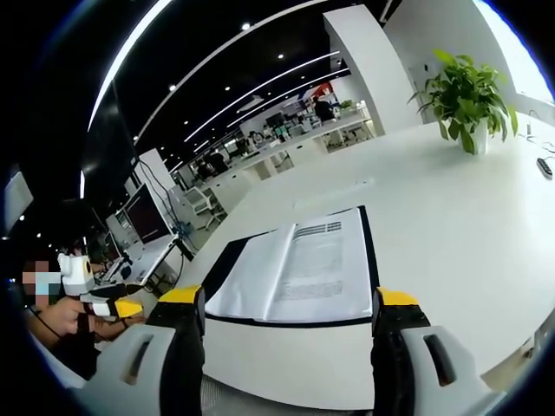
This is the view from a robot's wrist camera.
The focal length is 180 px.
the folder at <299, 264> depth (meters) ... 0.38
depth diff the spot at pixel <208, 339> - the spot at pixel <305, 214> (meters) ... -0.28
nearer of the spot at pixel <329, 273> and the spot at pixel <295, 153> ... spot at pixel <329, 273>
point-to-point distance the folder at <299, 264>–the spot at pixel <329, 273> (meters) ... 0.08
